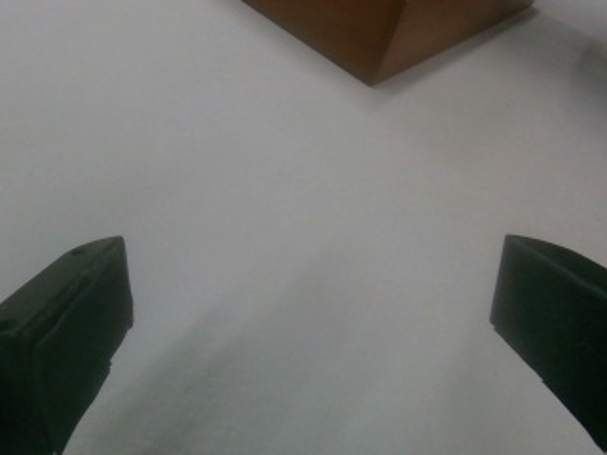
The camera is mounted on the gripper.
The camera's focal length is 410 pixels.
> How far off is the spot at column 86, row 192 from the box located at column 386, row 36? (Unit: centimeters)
17.2 centimeters
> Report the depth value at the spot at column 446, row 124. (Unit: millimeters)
242 millimeters
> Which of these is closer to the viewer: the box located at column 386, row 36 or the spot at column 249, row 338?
the spot at column 249, row 338
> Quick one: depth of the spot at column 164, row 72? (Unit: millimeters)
211 millimeters
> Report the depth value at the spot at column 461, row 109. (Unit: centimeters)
25.5 centimeters
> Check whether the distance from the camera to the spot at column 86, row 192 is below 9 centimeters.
no
